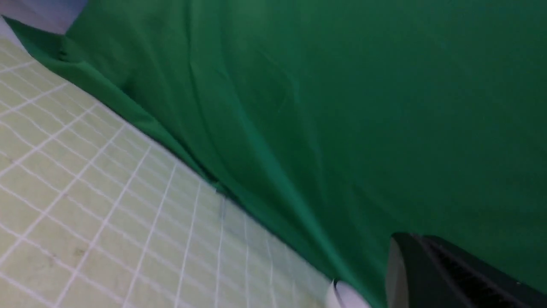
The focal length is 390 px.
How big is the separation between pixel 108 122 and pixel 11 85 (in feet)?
0.424

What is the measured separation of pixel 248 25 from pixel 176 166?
0.246 meters

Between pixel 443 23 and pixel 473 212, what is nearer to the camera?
pixel 443 23

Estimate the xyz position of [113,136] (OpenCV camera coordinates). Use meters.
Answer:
(-0.224, -0.031, 0.538)

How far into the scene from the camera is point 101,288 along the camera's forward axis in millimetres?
317

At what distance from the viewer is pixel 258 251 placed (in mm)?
590

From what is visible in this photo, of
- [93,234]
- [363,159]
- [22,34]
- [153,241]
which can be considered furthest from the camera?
[363,159]

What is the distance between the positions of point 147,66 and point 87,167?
227 mm

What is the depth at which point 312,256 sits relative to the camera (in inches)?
28.25

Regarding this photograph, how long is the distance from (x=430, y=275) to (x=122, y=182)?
431 millimetres

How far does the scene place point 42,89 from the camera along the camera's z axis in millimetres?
496

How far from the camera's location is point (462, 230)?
0.748 m

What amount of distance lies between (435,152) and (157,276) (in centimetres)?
52.2

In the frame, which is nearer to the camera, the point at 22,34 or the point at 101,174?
the point at 101,174

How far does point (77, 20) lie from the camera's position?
1.903 ft

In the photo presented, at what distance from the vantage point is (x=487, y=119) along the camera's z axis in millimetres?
672

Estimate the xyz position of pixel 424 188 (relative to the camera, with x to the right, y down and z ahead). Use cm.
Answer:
(27.5, 5.5, 71.4)

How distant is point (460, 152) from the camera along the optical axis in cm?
69.3

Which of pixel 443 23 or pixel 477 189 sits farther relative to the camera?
pixel 477 189

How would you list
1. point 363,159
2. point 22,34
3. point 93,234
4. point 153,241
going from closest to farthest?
1. point 93,234
2. point 153,241
3. point 22,34
4. point 363,159

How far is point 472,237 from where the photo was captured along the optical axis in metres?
0.754

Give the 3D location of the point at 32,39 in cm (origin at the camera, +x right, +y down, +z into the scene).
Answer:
(-36.0, -17.8, 57.4)

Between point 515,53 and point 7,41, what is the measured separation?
30.14 inches
